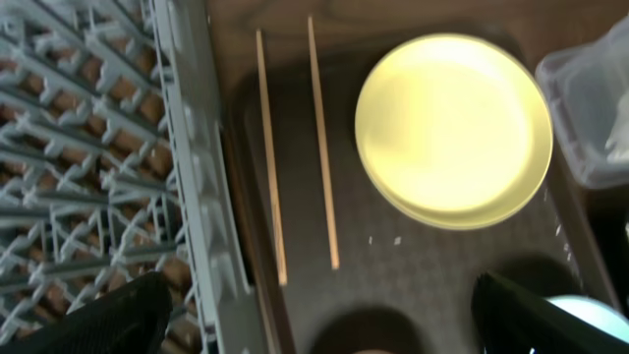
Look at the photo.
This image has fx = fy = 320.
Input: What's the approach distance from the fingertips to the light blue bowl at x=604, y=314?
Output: About 106 mm along the axis.
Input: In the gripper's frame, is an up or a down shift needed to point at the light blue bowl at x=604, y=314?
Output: It's down in the gripper's frame.
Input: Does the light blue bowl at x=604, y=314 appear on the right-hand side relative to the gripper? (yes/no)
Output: Yes.
